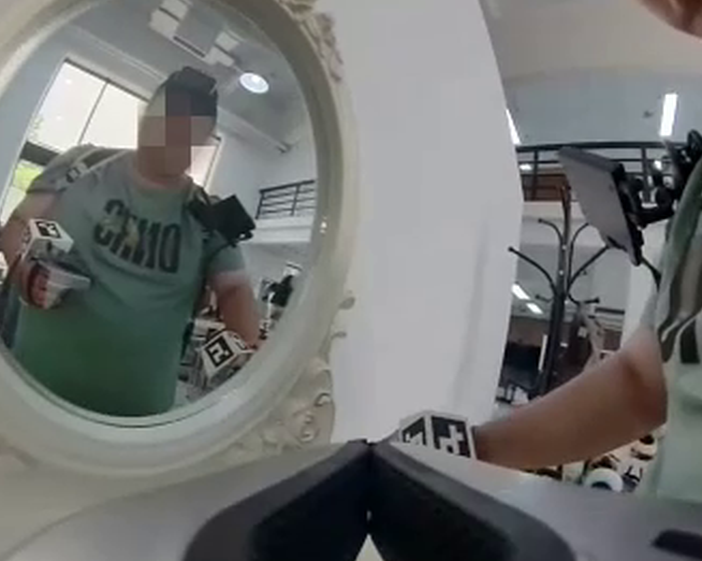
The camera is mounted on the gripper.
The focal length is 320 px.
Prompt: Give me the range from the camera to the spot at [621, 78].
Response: About 337.6 centimetres.

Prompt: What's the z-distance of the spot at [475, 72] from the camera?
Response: About 102.4 centimetres.

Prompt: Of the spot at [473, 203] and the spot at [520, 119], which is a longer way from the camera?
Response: The spot at [520, 119].

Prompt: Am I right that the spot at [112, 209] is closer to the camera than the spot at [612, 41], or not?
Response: Yes.

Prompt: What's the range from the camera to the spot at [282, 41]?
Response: About 42.7 centimetres.

